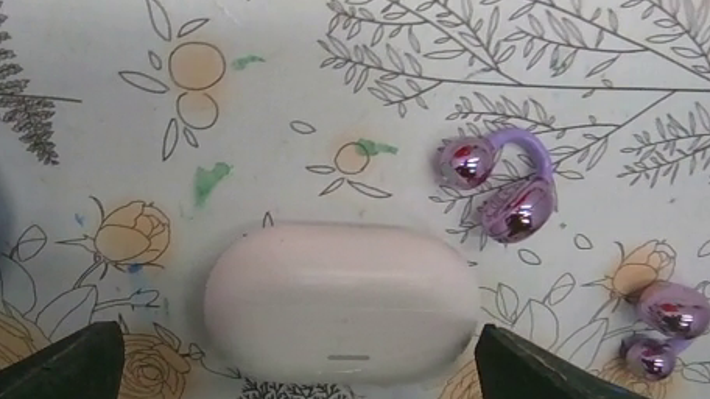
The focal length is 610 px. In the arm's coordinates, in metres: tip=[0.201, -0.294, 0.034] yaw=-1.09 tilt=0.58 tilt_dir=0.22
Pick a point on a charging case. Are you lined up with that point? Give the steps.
Charging case: at (312, 301)
Where the gripper would land: (299, 341)
Offset right in the image: about 0.002 m
Offset up in the image: about 0.011 m
Image right, in the arm's axes = (cos(yaw), sin(yaw)) = (cos(-1.09), sin(-1.09)) = (0.462, -0.887)
Image up, in the arm's axes = (-sin(yaw), cos(yaw)) = (0.887, 0.462)
Move = offset right * image right + offset up * image up = 0.002 * (0.462, -0.887) + 0.011 * (0.887, 0.462) = (0.011, 0.003) m
Target = tip + move = (0.201, -0.294) + (0.011, 0.003) = (0.212, -0.291) m
Distance to move = sqrt(0.011^2 + 0.003^2) = 0.011 m
Lined up (within 0.02 m)? 0.011 < 0.02, so yes
